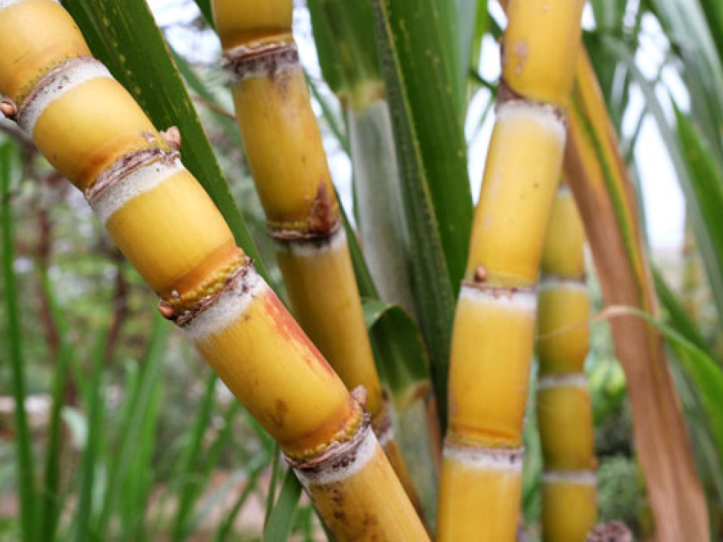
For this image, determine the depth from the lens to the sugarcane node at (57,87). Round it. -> The depth is 16in.
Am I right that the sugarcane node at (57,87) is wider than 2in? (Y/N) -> N.
